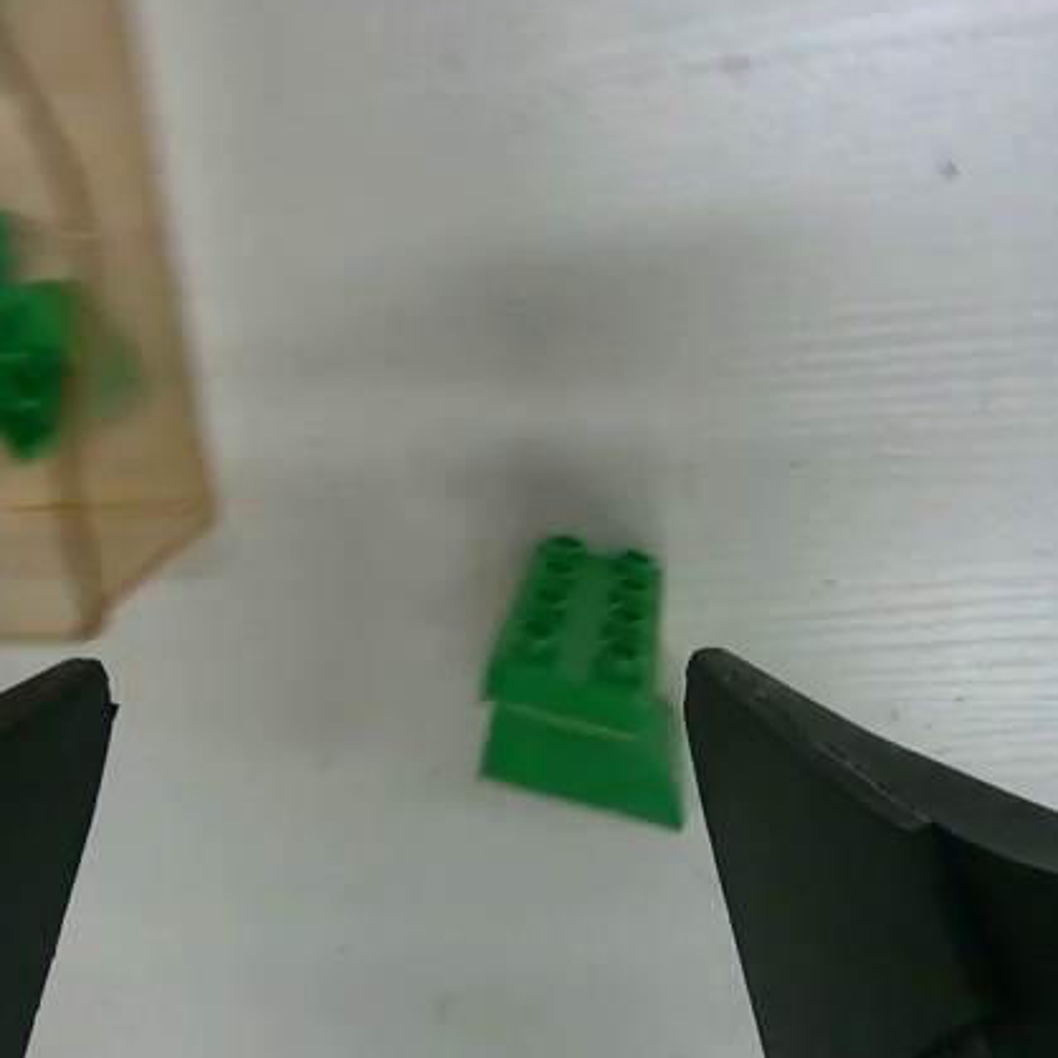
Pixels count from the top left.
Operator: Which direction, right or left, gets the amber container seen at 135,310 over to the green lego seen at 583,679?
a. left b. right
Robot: b
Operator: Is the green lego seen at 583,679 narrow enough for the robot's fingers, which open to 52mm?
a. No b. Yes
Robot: b
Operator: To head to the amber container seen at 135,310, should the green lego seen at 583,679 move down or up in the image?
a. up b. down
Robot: a
